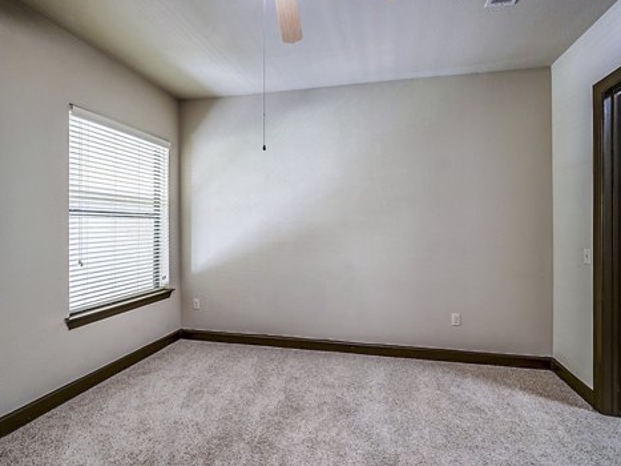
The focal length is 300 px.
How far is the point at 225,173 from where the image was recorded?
344 centimetres

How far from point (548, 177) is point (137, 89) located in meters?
3.84

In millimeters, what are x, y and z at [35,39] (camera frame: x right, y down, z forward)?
(-1807, -1292, 2205)

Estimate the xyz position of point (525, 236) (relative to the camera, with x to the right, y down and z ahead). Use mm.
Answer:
(1950, 29, 2534)

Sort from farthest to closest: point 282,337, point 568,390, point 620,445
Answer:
point 282,337, point 568,390, point 620,445

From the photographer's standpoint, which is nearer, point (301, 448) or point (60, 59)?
point (301, 448)

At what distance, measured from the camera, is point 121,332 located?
289 cm

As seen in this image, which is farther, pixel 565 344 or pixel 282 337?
pixel 282 337

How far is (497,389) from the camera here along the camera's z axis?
7.38 feet

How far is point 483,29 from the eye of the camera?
2022 millimetres

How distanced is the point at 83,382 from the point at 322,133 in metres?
2.90

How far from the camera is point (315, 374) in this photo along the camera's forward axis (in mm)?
2651

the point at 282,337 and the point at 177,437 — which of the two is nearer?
the point at 177,437

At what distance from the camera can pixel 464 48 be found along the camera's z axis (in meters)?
2.26

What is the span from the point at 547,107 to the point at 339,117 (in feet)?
6.16

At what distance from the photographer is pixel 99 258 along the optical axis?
108 inches

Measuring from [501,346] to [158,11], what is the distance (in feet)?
12.3

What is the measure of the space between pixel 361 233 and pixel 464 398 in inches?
63.7

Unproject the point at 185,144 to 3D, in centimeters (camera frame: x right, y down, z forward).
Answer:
(-137, -100, 357)

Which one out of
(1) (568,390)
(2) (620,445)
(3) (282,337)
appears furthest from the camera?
(3) (282,337)

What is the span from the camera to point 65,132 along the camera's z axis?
2.41 meters

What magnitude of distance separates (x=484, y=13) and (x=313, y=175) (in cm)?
189

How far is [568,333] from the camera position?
7.41 feet
